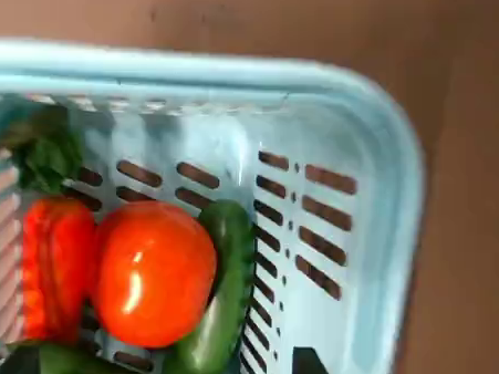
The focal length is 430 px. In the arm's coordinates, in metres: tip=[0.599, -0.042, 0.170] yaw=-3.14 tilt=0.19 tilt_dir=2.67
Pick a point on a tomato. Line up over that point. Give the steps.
Tomato: pixel (155, 273)
Spot straight below the gripper: (151, 267)
Offset right in the image ≈ 0.003 m
Offset up in the image ≈ -0.004 m
Image right, in the arm's axes = (cos(yaw), sin(yaw)) = (cos(-3.14), sin(-3.14)) = (-1.000, -0.002)
Image up, in the arm's axes = (-sin(yaw), cos(yaw)) = (0.002, -1.000)
Move = offset right * image right + offset up * image up = 0.003 * (-1.000, -0.002) + (-0.004) * (0.002, -1.000) = (-0.003, 0.004) m
New position = tip + move = (0.599, -0.042) + (-0.003, 0.004) = (0.596, -0.038) m
Length of the move = sqrt((-0.003)^2 + 0.004^2) = 0.005 m
Lined up to begin with (within 0.02 m)? 0.005 < 0.02, so yes
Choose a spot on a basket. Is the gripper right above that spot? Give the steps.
Basket: pixel (368, 267)
Spot straight below the gripper: (151, 267)
Offset right in the image ≈ 0.088 m
Offset up in the image ≈ 0.020 m
Image right, in the arm's axes = (cos(yaw), sin(yaw)) = (cos(-3.14), sin(-3.14)) = (-1.000, -0.002)
Image up, in the arm's axes = (-sin(yaw), cos(yaw)) = (0.002, -1.000)
Move = offset right * image right + offset up * image up = 0.088 * (-1.000, -0.002) + 0.020 * (0.002, -1.000) = (-0.088, -0.020) m
New position = tip + move = (0.599, -0.042) + (-0.088, -0.020) = (0.511, -0.062) m
Length of the move = sqrt((-0.088)^2 + (-0.020)^2) = 0.090 m
Lined up (within 0.02 m)? 0.090 >= 0.02, so no
